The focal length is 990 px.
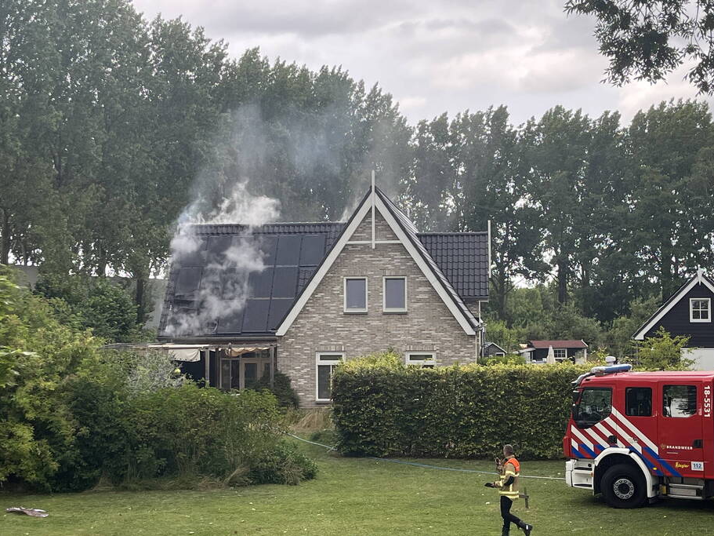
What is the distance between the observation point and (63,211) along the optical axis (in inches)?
2184

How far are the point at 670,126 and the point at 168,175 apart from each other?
3765cm

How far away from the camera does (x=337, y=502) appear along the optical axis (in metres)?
20.4

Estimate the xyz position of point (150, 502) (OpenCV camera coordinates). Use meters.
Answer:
(-4.30, 4.88, 20.75)

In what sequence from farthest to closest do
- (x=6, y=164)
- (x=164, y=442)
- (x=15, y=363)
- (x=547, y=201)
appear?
(x=547, y=201) > (x=6, y=164) > (x=164, y=442) > (x=15, y=363)

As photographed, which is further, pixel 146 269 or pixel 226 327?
pixel 146 269

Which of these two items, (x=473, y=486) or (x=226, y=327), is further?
(x=226, y=327)

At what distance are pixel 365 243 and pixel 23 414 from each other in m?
16.7

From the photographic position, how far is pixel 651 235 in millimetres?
71702

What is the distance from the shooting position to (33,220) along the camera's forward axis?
5387cm

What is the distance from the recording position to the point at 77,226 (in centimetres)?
5506

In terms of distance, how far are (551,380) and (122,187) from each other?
40669mm

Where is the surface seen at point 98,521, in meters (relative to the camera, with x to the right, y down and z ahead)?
(-4.79, 4.69, 18.51)

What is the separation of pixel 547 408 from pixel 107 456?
37.6ft

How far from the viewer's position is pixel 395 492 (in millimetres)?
21817

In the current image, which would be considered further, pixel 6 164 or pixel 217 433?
pixel 6 164

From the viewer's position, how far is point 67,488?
2241 cm

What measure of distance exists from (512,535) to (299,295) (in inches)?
820

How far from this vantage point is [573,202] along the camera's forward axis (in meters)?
76.2

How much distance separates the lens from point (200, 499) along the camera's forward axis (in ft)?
69.3

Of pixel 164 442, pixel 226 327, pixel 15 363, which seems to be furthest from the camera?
pixel 226 327

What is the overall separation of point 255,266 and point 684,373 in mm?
24986

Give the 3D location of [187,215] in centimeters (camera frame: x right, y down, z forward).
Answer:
(-1096, -340, 6451)
